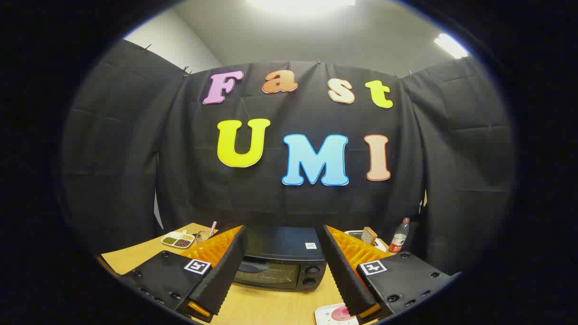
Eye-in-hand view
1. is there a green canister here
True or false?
false
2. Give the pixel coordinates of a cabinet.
cabinet not visible
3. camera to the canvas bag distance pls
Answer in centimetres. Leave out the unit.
not in this picture
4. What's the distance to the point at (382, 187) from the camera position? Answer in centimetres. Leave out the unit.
73.7
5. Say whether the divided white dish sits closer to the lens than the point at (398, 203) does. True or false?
true
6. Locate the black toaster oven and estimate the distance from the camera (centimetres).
(279, 261), 28.8 cm
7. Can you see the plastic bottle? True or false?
true
